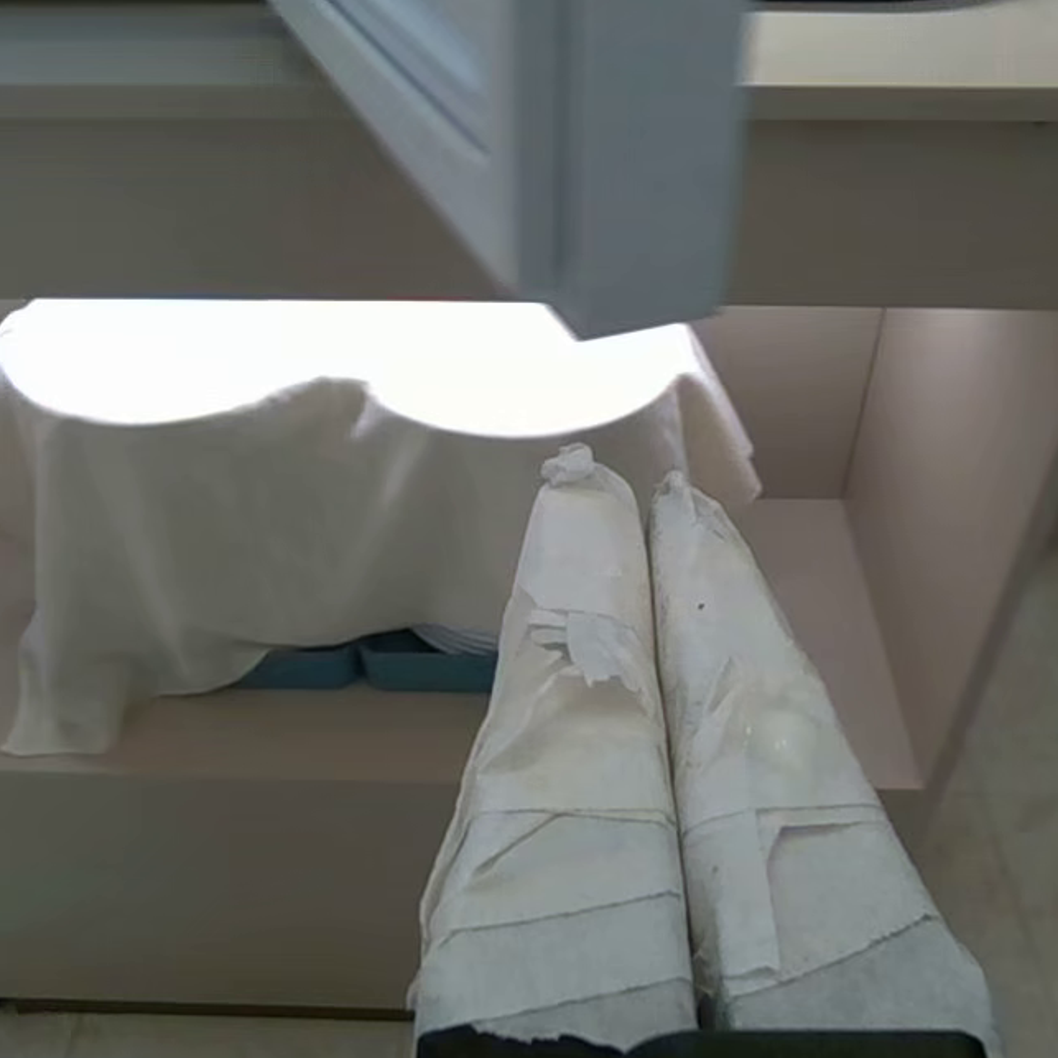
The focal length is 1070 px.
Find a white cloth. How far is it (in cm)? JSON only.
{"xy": [262, 456], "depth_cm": 75.2}
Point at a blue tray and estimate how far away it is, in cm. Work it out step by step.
Pixel: (300, 667)
Edge pixels: (246, 675), (359, 664)
Apparent size = sqrt((359 - 246)^2 + (675 - 664)^2) = 114 px
Real size ≈ 9.2 cm
Distance = focal length * real size / apparent size = 1070 * 9.2 / 114 = 86.4 cm
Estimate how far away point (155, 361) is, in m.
0.775
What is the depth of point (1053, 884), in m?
1.198
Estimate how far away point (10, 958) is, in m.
1.021
